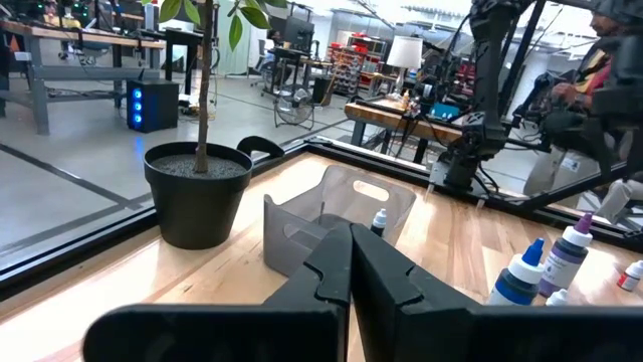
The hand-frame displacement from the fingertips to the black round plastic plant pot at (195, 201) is 14.7 cm left, 7.8 cm down and 21.8 cm forward.
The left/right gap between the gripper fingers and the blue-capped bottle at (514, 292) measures 17.0 cm right.
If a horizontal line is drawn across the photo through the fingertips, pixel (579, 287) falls below it.
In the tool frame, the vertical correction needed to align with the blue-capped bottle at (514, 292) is 14.4 cm down.
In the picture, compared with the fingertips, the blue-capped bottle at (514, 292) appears lower.
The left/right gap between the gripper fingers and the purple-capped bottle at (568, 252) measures 29.6 cm right.
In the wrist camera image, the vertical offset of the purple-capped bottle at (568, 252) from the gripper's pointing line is 16.4 cm down.
